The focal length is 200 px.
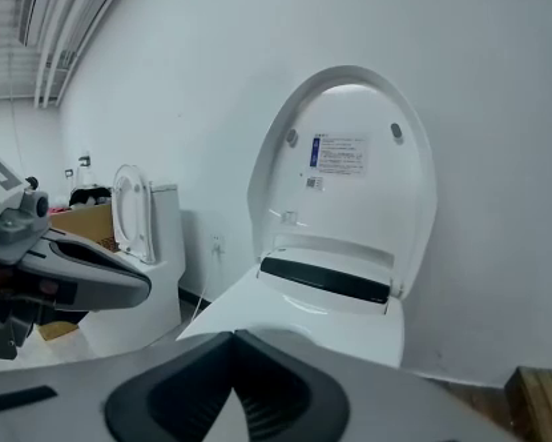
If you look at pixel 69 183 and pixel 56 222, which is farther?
pixel 69 183

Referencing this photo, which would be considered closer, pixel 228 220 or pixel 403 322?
pixel 403 322

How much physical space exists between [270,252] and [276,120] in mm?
359

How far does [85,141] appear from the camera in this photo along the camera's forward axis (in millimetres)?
1457

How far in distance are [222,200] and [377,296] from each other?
0.630 metres

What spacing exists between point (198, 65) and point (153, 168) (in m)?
0.584

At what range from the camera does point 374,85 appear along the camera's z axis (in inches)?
17.56

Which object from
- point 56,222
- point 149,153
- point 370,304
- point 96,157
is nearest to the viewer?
point 370,304

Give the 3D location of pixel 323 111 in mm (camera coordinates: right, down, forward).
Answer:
(135, -291, 513)

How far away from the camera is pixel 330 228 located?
1.643ft

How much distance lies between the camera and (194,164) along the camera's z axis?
0.823m

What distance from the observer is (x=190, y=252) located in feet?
3.107

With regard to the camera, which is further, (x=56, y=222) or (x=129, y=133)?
(x=129, y=133)

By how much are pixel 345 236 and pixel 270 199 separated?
0.223 m

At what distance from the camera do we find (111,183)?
4.171 feet

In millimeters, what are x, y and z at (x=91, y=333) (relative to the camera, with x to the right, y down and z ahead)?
(-695, 438, 500)

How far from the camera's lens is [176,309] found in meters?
0.869

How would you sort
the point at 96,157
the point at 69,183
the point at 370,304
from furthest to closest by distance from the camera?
the point at 69,183 → the point at 96,157 → the point at 370,304

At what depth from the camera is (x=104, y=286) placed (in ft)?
0.272

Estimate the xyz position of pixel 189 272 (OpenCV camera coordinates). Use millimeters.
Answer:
(-459, 277, 987)

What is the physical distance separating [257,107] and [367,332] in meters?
0.702

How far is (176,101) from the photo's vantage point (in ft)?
2.651

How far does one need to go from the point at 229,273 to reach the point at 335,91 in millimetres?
776
